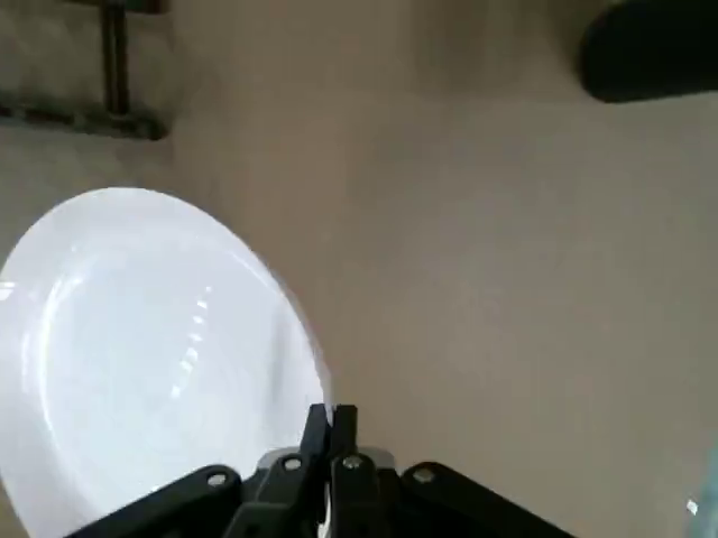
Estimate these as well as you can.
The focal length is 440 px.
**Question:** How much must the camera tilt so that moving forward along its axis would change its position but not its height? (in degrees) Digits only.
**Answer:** 72

